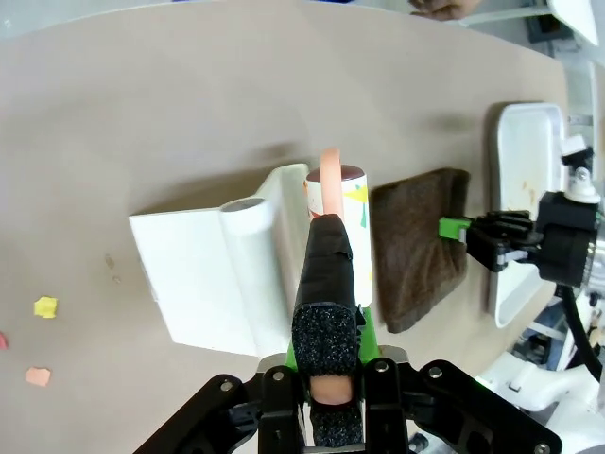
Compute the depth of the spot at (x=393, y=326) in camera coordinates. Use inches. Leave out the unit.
14.2
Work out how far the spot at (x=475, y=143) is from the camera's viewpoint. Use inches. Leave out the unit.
15.8
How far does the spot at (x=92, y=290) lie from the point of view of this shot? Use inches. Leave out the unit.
8.1
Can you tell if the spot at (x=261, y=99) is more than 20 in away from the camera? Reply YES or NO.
NO
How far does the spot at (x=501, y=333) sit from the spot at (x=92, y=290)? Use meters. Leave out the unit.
0.681
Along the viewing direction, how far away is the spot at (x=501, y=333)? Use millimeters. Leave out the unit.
597
